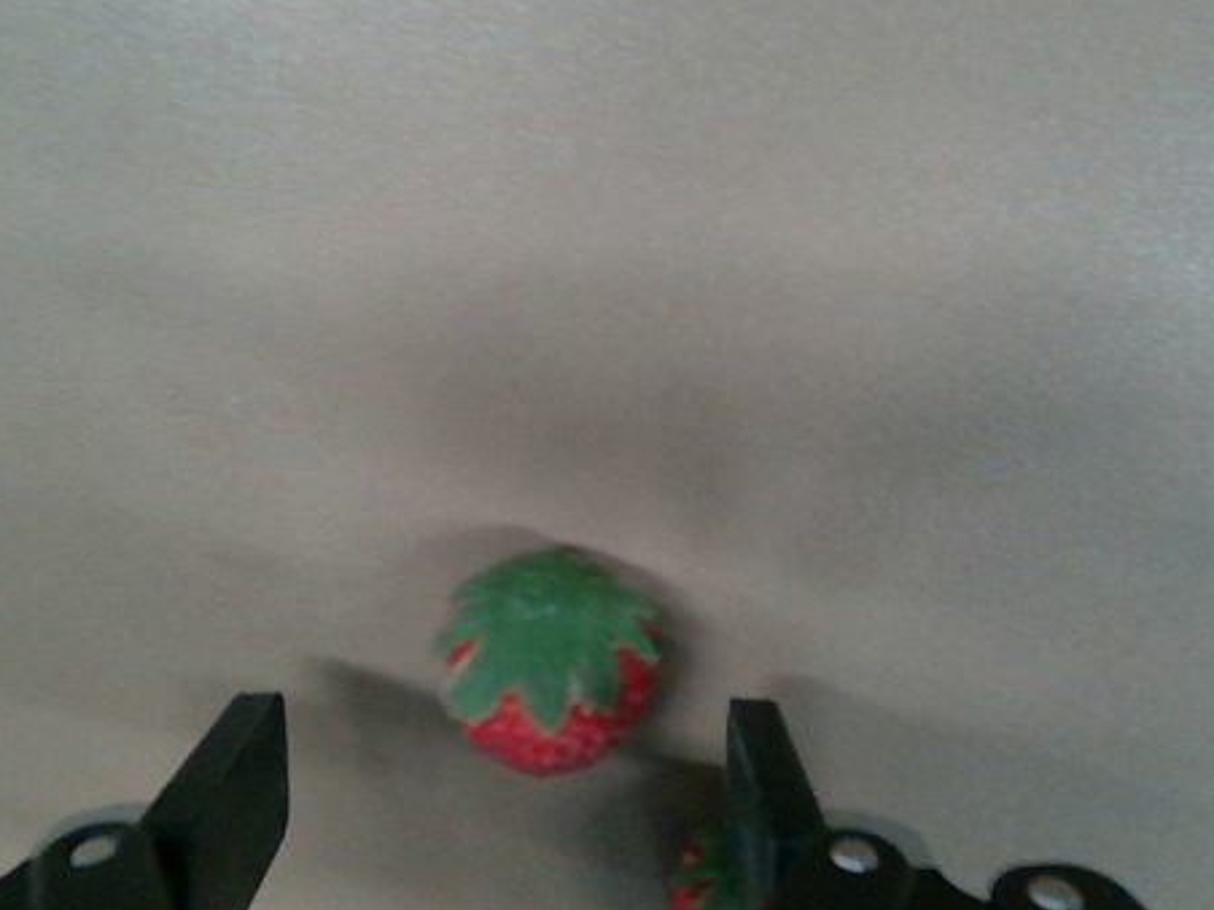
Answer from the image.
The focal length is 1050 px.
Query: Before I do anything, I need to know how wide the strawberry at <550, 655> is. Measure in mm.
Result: approximately 30 millimetres
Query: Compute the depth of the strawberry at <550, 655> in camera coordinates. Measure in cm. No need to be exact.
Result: approximately 14 centimetres
